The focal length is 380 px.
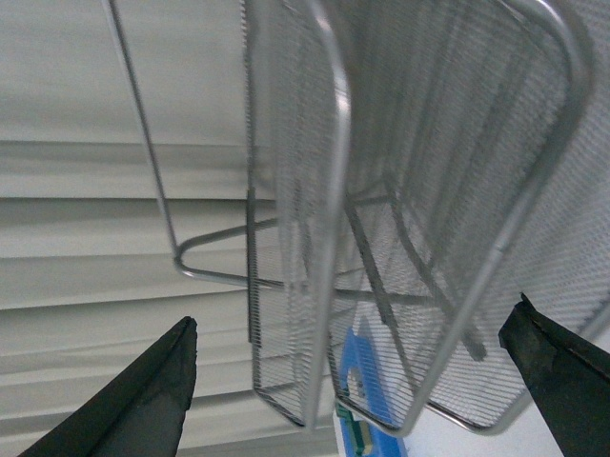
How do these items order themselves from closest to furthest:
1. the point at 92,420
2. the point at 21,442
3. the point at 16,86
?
the point at 92,420 → the point at 16,86 → the point at 21,442

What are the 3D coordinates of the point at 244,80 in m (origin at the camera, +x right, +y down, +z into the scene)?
(-0.065, -0.164, 0.405)

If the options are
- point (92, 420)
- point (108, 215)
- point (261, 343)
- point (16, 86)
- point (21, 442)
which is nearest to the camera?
point (92, 420)

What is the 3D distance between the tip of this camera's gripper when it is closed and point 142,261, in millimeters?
494

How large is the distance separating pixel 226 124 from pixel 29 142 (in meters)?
0.209

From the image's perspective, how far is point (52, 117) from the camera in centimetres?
38.8

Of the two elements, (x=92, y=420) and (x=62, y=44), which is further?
(x=62, y=44)

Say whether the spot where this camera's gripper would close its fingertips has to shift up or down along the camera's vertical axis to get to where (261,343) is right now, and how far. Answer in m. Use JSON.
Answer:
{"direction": "down", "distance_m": 0.064}

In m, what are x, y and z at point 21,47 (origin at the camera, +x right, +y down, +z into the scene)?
(-0.259, -0.170, 0.343)

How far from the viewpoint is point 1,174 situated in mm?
406

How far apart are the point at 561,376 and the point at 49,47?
444 mm

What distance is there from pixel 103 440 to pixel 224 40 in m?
0.390

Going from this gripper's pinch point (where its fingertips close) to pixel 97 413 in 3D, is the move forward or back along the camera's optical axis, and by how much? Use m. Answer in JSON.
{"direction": "back", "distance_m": 0.034}

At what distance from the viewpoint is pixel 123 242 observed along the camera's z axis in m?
0.482

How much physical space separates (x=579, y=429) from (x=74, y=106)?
0.458 metres

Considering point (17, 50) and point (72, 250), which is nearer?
point (17, 50)

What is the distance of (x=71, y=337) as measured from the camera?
0.593 meters

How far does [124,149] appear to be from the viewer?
423 millimetres

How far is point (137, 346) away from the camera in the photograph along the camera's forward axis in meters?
0.651

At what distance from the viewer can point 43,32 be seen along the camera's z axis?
339 mm

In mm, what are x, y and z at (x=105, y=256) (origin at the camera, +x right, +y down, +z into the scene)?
(-273, 32, 515)

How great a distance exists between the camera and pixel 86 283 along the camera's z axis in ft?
1.749

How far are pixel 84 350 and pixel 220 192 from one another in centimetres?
39.9

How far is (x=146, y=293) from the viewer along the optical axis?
0.564m

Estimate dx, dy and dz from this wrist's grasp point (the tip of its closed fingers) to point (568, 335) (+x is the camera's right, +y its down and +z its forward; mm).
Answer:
(50, 0, -17)

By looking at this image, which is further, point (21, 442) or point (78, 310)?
point (21, 442)
